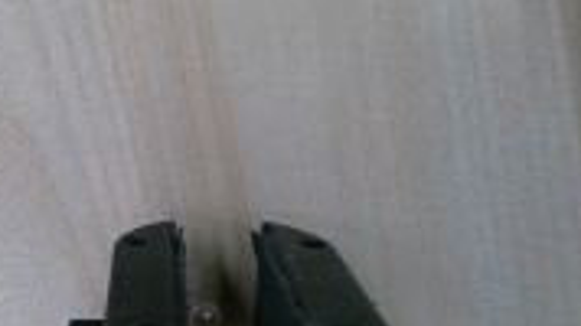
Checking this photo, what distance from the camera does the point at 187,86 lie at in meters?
0.11

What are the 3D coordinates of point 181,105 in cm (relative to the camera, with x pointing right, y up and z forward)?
(-1.8, 0.9, 11.3)

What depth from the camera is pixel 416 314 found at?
11.8 cm

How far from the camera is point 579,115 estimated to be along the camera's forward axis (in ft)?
0.40

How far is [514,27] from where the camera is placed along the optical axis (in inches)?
4.71

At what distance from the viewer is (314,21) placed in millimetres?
116

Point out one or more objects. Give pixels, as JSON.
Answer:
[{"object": "tiny clear bead", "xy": [204, 317]}]

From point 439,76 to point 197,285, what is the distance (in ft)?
0.16

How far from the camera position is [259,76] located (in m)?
0.11

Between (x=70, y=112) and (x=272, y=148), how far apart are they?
0.03m

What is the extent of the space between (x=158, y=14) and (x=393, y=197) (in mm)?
47

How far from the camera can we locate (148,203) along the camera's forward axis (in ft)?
0.37

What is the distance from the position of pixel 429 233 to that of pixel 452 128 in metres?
0.02

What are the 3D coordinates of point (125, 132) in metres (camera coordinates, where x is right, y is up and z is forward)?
(-0.026, 0.005, 0.111)

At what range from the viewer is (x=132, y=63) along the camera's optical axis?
4.40 inches
